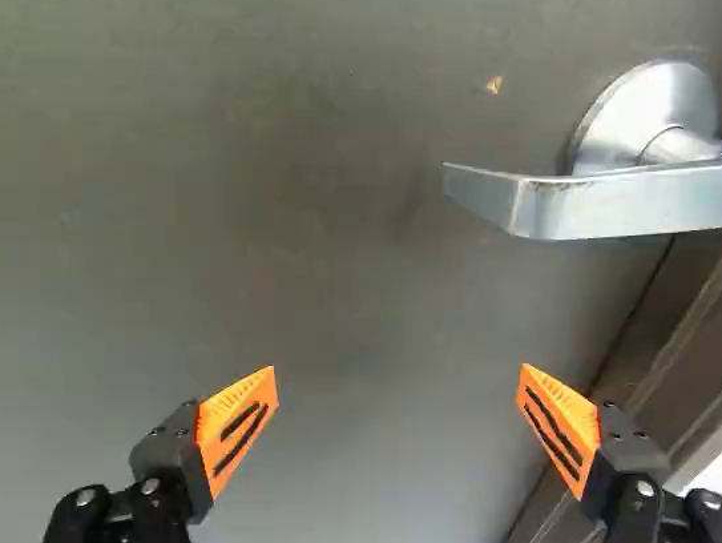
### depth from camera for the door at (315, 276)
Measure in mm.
Close to 190 millimetres.

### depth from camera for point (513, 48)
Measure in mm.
Close to 145 millimetres.

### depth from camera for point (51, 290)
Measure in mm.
Close to 178 millimetres.

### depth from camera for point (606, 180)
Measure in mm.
Close to 106 millimetres.

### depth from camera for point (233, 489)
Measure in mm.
Close to 289 millimetres.

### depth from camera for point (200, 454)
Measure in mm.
Close to 117 millimetres.

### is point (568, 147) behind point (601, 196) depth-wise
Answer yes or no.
Yes.

